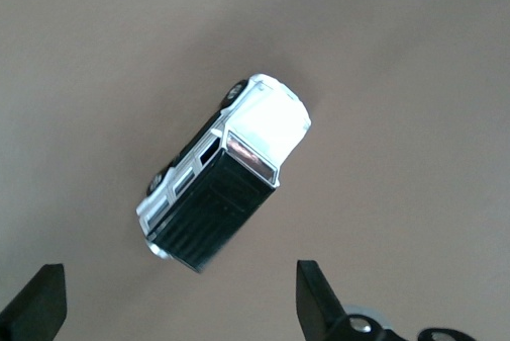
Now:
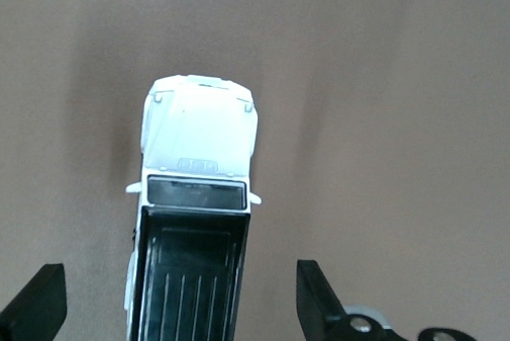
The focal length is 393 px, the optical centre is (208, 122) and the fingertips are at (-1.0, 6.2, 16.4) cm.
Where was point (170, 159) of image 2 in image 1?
[245, 128]
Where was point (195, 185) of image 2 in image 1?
[250, 153]
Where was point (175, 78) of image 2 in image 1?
[274, 80]
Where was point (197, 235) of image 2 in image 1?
[241, 182]
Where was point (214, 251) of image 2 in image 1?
[244, 198]
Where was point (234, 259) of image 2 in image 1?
[249, 209]
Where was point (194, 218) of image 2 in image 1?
[246, 172]
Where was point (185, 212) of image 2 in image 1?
[242, 166]
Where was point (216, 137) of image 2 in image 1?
[277, 132]
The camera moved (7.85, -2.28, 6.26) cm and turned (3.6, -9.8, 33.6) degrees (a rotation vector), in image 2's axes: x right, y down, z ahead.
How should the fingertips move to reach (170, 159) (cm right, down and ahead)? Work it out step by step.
Same point in image 1: (245, 128)
Lens distortion: small
Without the rotation = (245, 128) rotated by (-3.6, 9.8, -33.6) degrees = (315, 110)
Parallax in x = 315 − 170 = 145 px
Pixels from centre = 315 − 208 = 107 px
Depth = (focal length × move right − pixels from centre × move ahead) ÷ parallax = (393 × 7.85 − 107 × 6.26) ÷ 145 = (3085.05 − 669.82) ÷ 145 = 2415.23 ÷ 145 = 16.7 cm
Right of the camera = (x − centre x) × depth ÷ focal length = (170 − 208) × 16.7 ÷ 393 = -1.6 cm
Down from the camera = (y − centre y) × depth ÷ focal length = (159 − 122) × 16.7 ÷ 393 = 1.6 cm
From the fingertips = (right, down, depth) − fingertips = (-1.6, 1.6, 16.7) − (-1.0, 6.2, 16.4) = (-0.6, -4.6, 0.3) cm
Is that point where the fingertips would close? no
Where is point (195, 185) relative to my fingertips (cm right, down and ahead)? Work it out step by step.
Same point in image 1: (250, 153)
Lens distortion: small
Without the rotation = (250, 153) rotated by (-3.6, 9.8, -33.6) degrees = (334, 129)
Parallax in x = 334 − 195 = 139 px
Pixels from centre = 334 − 208 = 126 px
Depth = (focal length × move right − pixels from centre × move ahead) ÷ parallax = (393 × 7.85 − 126 × 6.26) ÷ 139 = (3085.05 − 788.76) ÷ 139 = 2296.29 ÷ 139 = 16.5 cm
Right of the camera = (x − centre x) × depth ÷ focal length = (195 − 208) × 16.5 ÷ 393 = -0.5 cm
Down from the camera = (y − centre y) × depth ÷ focal length = (185 − 122) × 16.5 ÷ 393 = 2.6 cm
From the fingertips = (right, down, depth) − fingertips = (-0.5, 2.6, 16.5) − (-1.0, 6.2, 16.4) = (0.5, -3.6, 0.1) cm
Is that point where the fingertips would close? no
